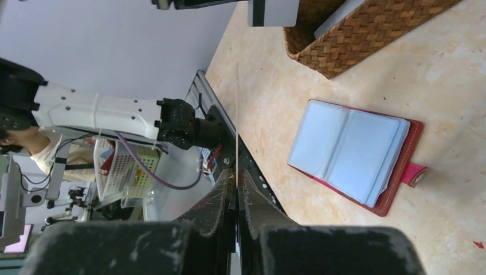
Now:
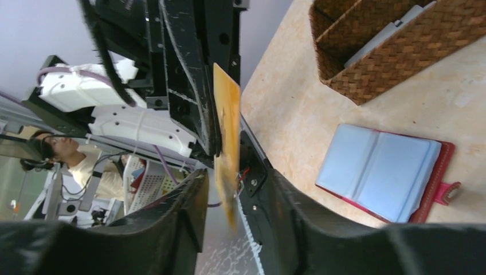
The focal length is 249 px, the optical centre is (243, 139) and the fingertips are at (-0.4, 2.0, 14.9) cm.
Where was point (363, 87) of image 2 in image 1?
[333, 61]
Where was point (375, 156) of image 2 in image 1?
[345, 135]
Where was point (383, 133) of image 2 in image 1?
[353, 111]
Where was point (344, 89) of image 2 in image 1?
[313, 63]
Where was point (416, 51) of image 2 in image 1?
[388, 21]
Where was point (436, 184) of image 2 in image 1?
[404, 165]
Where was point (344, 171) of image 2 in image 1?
[315, 150]
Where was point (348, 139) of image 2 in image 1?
[318, 117]
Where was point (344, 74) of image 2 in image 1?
[313, 48]
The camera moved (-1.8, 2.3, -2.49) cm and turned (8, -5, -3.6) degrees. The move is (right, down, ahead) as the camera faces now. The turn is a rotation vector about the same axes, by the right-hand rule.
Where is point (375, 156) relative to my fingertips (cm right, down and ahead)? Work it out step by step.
Same point in image 1: (345, 135)
Lens distortion: small
With the camera's turn undone = (345, 135) rotated by (-8, 5, 3.6) degrees = (371, 178)
Disparity in y = 178 − 156 = 22 px
Pixels from centre = 178 − 139 = 39 px
Depth = (focal length × move down − pixels from centre × move ahead) ÷ disparity = (249 × 2.3 − 39 × (-2.49)) ÷ 22 = (572.7 − (-97.11)) ÷ 22 = 669.81 ÷ 22 = 30.4 cm
Right of the camera ≈ 16.3 cm
Down from the camera ≈ 2.2 cm
Offset = (right, down, depth) − fingertips = (16.3, 2.2, 30.4) − (-0.4, 2.0, 14.9) = (16.7, 0.2, 15.5) cm
Between the fingers? no
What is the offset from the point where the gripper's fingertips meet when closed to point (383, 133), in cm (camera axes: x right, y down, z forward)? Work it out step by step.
Same point in image 1: (353, 111)
Lens distortion: small
With the camera's turn undone = (353, 111) rotated by (-8, 5, 3.6) degrees = (380, 153)
Disparity in y = 153 − 133 = 20 px
Pixels from centre = 153 − 139 = 14 px
Depth = (focal length × move down − pixels from centre × move ahead) ÷ disparity = (249 × 2.3 − 14 × (-2.49)) ÷ 20 = (572.7 − (-34.86)) ÷ 20 = 607.56 ÷ 20 = 30.4 cm
Right of the camera ≈ 17.3 cm
Down from the camera ≈ -0.7 cm
Offset = (right, down, depth) − fingertips = (17.3, -0.7, 30.4) − (-0.4, 2.0, 14.9) = (17.7, -2.7, 15.5) cm
Between the fingers? no
